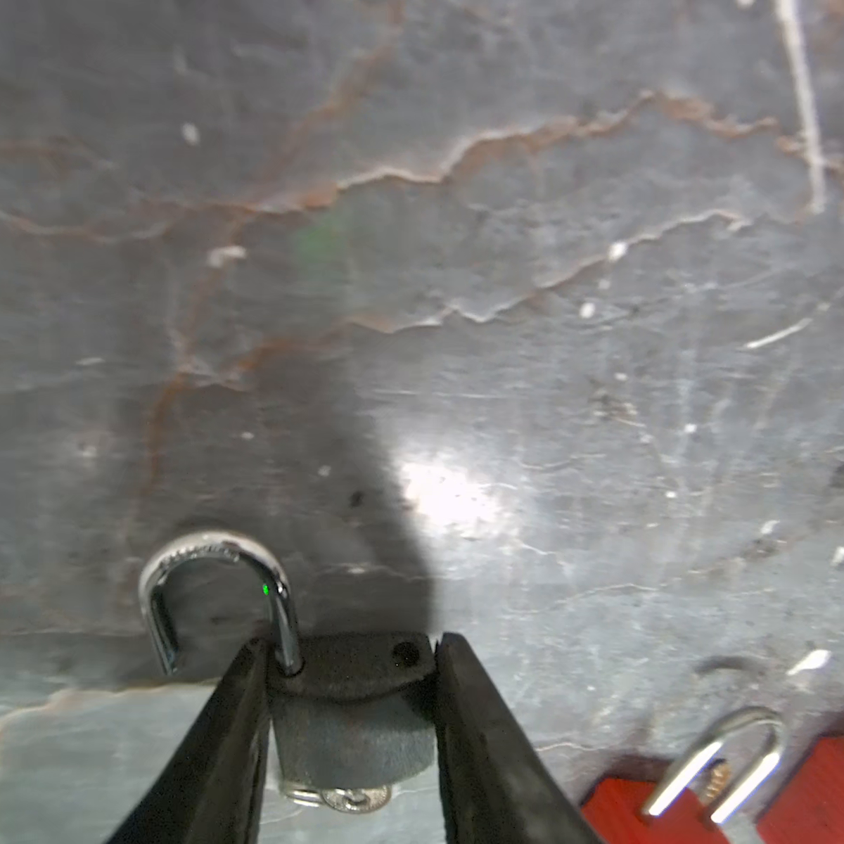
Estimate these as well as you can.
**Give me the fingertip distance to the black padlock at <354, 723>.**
0.9 cm

